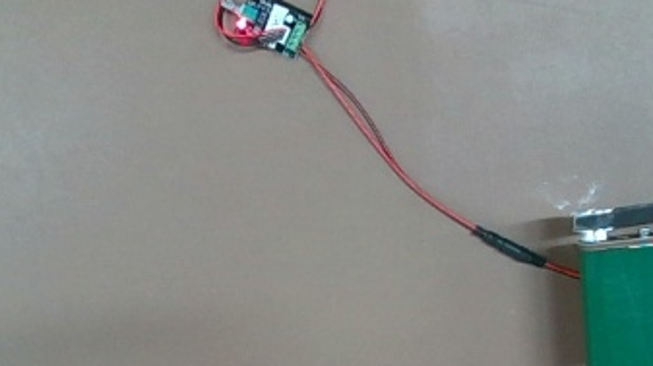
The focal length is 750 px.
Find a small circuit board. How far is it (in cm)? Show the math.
Position in the image: (283, 24)
Edge pixels: (241, 7), (304, 39)
Span in pixels = √((304 − 241)² + (39 − 7)²) = 71 px
Real span ≈ 5.1 cm
Distance from the camera = focal length × real span / span in pixels = 750 × 5.1 / 71 = 53.9 cm
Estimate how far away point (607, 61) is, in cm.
55.4
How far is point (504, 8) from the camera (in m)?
0.550
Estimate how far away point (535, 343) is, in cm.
58.9
